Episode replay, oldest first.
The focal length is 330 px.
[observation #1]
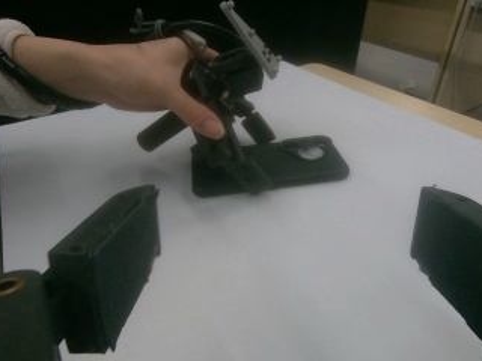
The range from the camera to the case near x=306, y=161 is 13.9 inches.
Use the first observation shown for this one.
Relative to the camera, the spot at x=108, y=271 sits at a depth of 2.7 inches.
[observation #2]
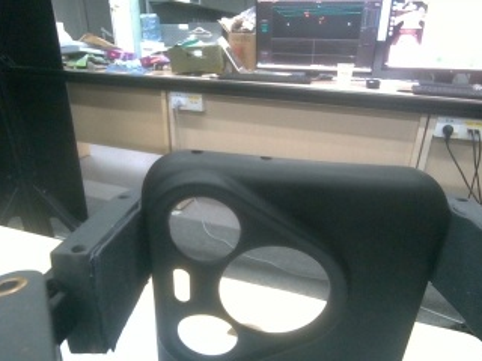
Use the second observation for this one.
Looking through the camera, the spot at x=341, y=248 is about 3.1 inches away.
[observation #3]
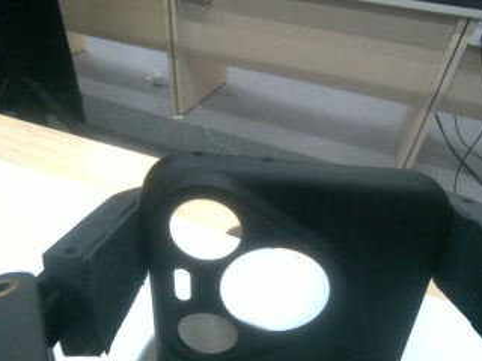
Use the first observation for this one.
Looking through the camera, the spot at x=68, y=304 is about 2.6 inches away.
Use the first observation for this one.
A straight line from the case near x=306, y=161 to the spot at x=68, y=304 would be 12.1 inches long.
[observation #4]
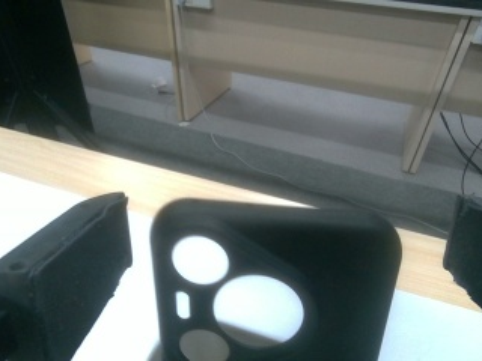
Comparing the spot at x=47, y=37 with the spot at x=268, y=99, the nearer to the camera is the spot at x=47, y=37.
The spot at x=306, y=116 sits 76.6 inches from the camera.
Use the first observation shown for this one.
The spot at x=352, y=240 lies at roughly 10.6 inches from the camera.
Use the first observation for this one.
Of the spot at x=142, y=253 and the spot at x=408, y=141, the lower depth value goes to the spot at x=142, y=253.
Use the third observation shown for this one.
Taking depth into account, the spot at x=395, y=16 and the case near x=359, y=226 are 53.9 inches apart.
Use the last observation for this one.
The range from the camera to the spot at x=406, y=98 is 54.2 inches.
